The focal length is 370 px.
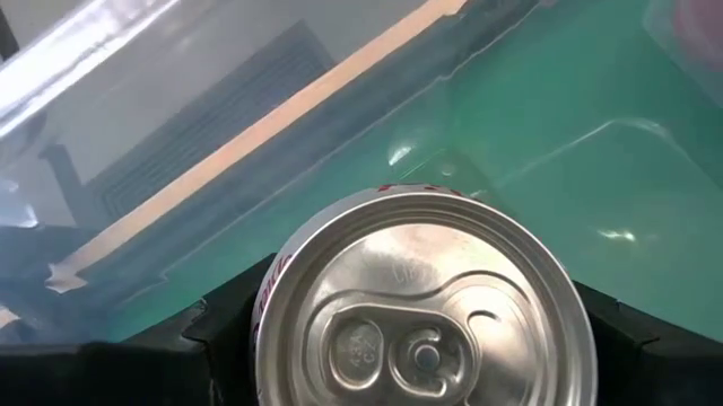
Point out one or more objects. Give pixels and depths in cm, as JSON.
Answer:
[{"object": "silver soda can", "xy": [424, 310], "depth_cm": 6.6}]

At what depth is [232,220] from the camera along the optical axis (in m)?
0.21

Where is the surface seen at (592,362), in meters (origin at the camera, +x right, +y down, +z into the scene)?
(0.041, 0.028, 0.065)

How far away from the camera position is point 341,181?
0.20 m

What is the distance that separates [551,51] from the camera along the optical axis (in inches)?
7.42

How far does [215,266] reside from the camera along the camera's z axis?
20.6 cm

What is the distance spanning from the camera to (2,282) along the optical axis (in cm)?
18.3

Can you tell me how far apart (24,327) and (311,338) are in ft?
0.66

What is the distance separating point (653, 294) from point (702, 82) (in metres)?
0.10

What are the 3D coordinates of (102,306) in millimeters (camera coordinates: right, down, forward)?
(-137, 52, 189)

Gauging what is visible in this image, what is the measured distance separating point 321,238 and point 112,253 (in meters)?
0.17

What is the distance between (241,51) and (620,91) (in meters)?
0.21

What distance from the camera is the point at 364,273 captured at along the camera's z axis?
6.9 cm

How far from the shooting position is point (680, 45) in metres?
0.18

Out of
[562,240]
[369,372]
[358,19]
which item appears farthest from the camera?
[358,19]

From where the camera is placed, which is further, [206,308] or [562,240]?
[562,240]

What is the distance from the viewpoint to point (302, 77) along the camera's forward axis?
0.698ft
